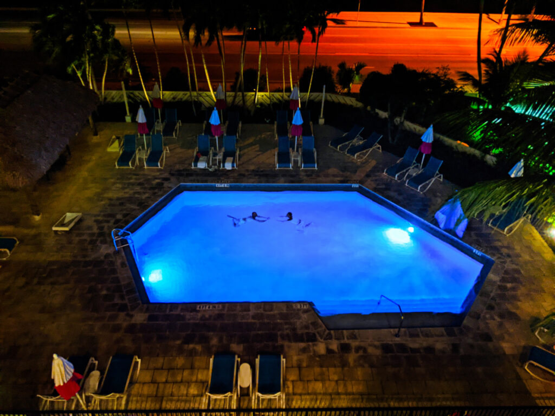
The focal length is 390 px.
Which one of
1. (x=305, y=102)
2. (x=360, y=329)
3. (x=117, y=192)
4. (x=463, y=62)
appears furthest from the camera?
(x=463, y=62)

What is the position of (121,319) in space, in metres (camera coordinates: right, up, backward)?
(-3.51, -2.52, -8.72)

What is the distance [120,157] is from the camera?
559 inches

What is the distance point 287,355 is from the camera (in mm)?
8086

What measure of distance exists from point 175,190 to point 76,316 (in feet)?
18.0

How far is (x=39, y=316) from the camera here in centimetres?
870

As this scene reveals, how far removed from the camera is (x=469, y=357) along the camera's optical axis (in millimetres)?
8094

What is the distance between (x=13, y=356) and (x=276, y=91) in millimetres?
15348

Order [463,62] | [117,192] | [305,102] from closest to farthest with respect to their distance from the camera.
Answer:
[117,192] < [305,102] < [463,62]

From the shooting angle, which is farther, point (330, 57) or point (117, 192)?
point (330, 57)

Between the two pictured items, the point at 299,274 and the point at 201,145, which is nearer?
the point at 299,274

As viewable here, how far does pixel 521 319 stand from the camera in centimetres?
891

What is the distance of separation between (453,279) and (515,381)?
3412mm

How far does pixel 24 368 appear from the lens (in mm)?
7664

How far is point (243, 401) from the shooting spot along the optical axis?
7.38 meters

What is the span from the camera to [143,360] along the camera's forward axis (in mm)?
7918

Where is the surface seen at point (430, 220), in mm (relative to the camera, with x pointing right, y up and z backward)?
(4699, -374, -11883)

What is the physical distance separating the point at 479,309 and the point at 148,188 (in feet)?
34.2

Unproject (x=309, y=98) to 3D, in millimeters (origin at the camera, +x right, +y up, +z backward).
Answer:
(1551, 5280, -18625)

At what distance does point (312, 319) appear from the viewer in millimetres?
8805

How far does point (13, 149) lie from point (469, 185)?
550 inches

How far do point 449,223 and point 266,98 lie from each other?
34.6 ft

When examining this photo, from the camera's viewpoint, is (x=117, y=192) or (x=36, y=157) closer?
(x=36, y=157)
